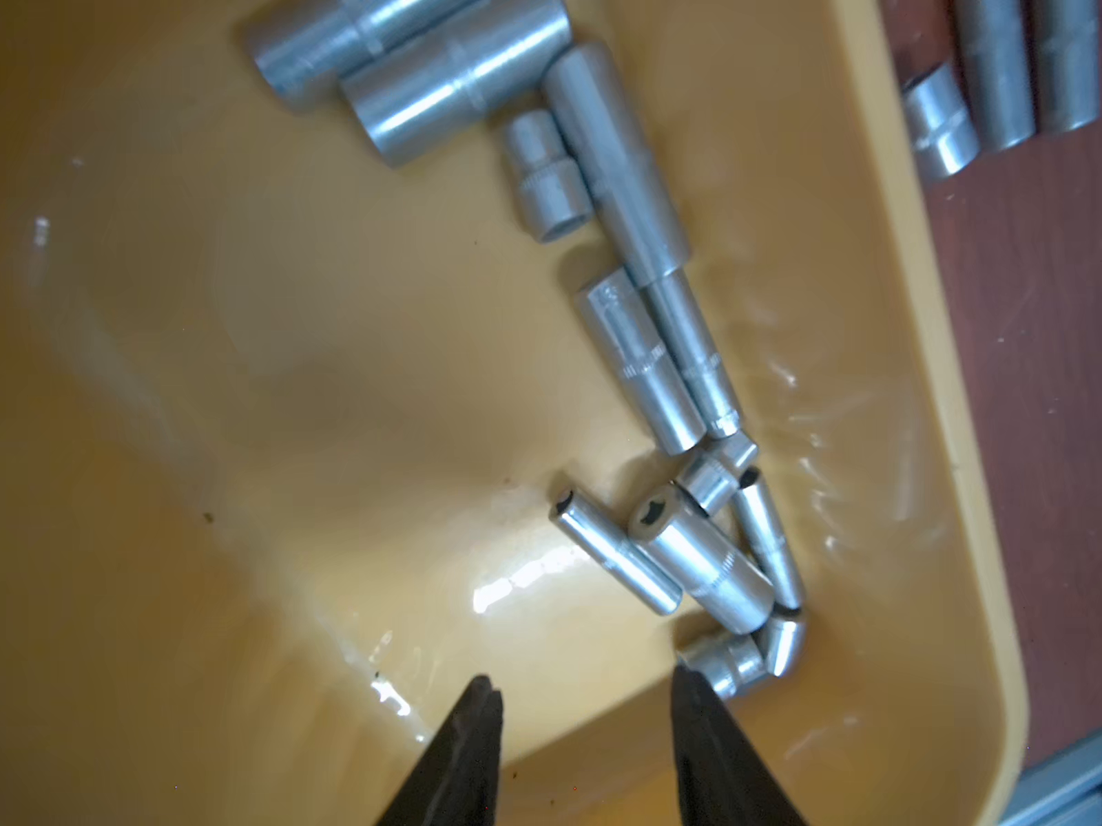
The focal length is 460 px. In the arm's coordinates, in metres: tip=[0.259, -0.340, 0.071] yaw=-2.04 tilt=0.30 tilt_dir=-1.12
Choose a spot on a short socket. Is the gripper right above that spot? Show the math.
Short socket: pixel (727, 661)
Spot straight below the gripper: (564, 550)
Offset right in the picture ≈ 0.052 m
Offset up in the picture ≈ -0.039 m
Picture right, in the arm's axes = (cos(yaw), sin(yaw)) = (cos(-2.04), sin(-2.04)) = (-0.452, -0.892)
Picture up, in the arm's axes = (-sin(yaw), cos(yaw)) = (0.892, -0.452)
Move = offset right × picture right + offset up × picture up = 0.052 × (-0.452, -0.892) + (-0.039) × (0.892, -0.452) = (-0.058, -0.029) m
Target = tip + move = (0.259, -0.340) + (-0.058, -0.029) = (0.201, -0.369) m
Length of the move = √((-0.058)² + (-0.029)²) = 0.065 m
Lined up (within 0.02 m)? 0.065 ≥ 0.02, so no
